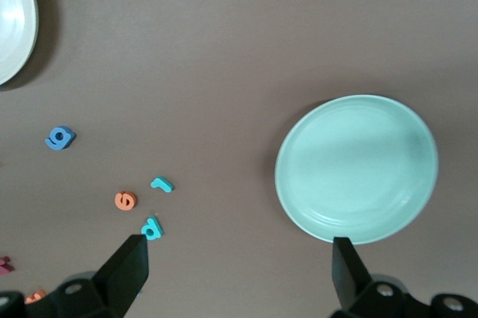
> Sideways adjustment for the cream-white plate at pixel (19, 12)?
Left: 10.5 inches.
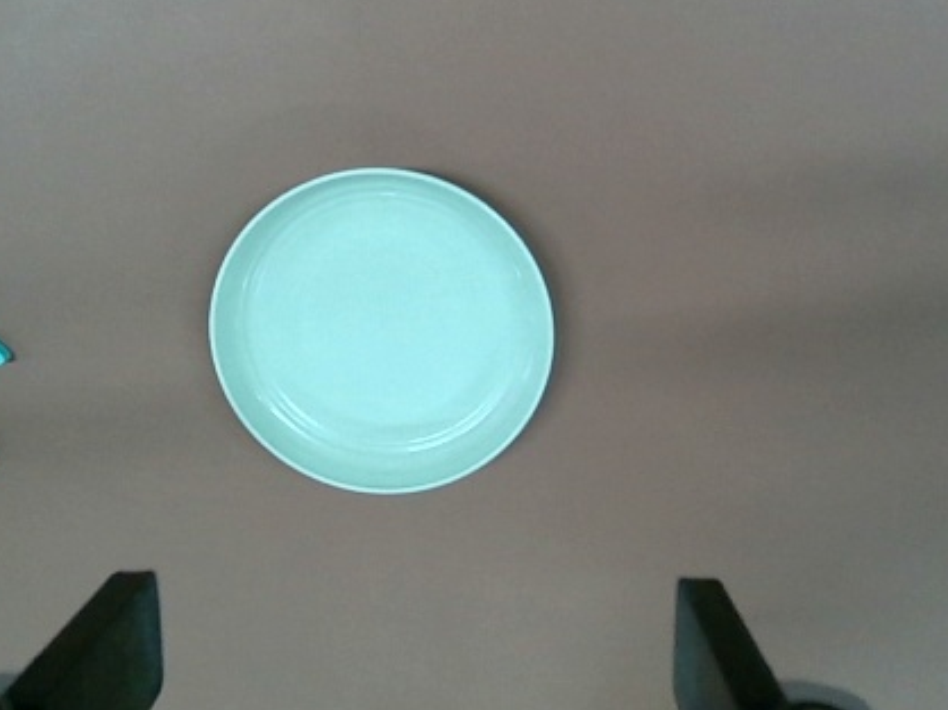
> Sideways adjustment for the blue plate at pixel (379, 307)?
Left: 1.9 inches.
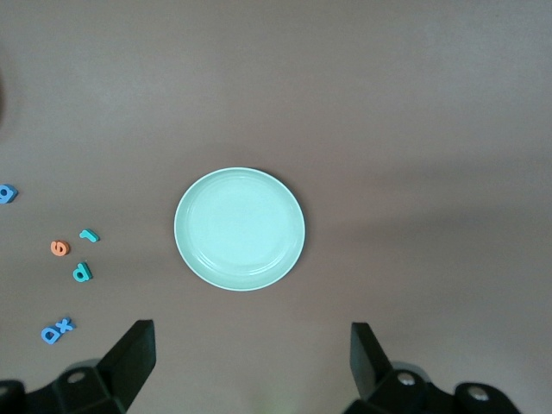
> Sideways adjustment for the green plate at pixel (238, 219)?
Left: 1.9 inches.
